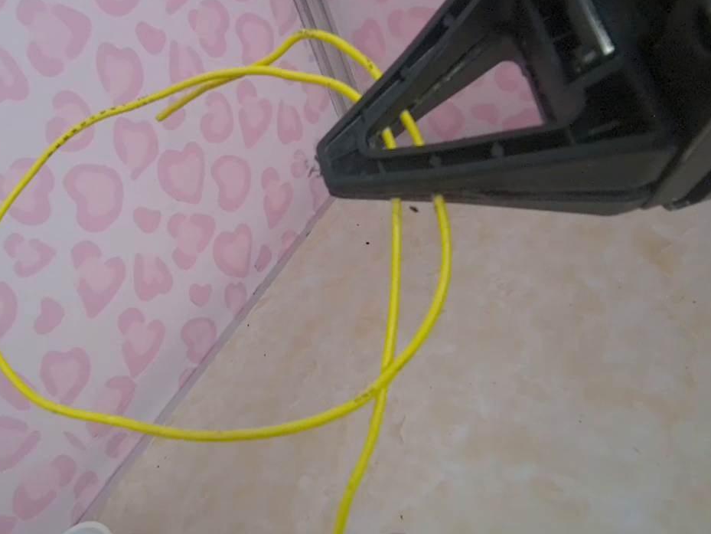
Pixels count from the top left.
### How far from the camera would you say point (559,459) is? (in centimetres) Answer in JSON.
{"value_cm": 44.3}

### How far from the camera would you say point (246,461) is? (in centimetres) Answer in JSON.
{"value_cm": 52.8}

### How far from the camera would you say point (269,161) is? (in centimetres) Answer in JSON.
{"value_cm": 73.6}

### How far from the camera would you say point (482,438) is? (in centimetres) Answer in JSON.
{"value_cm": 47.2}

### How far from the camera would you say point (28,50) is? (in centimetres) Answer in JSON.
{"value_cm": 46.7}

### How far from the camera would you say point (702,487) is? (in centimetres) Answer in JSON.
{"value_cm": 40.3}

